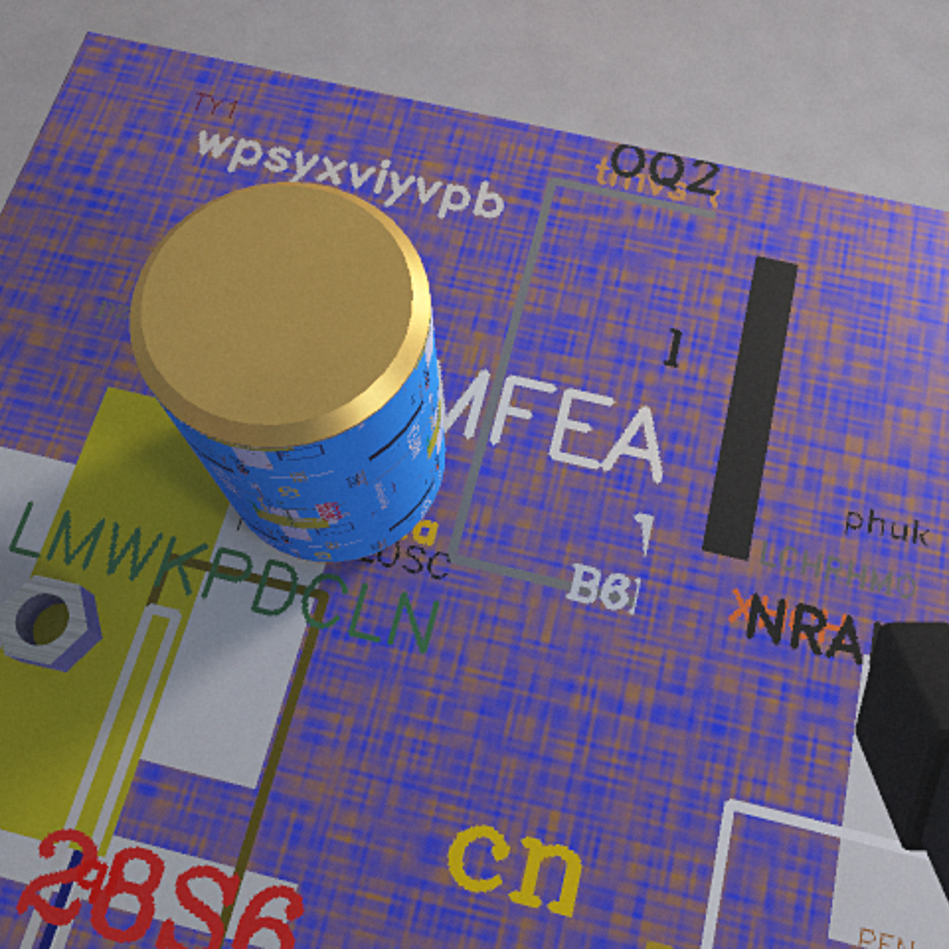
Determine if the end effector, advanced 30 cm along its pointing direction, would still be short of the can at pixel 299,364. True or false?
False
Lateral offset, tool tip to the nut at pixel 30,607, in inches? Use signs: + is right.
-5.3
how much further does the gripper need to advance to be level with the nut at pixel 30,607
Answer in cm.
18.3
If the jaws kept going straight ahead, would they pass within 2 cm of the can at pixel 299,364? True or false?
False
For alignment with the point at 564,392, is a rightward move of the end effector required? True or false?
True
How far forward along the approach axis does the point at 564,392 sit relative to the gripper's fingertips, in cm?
24.9
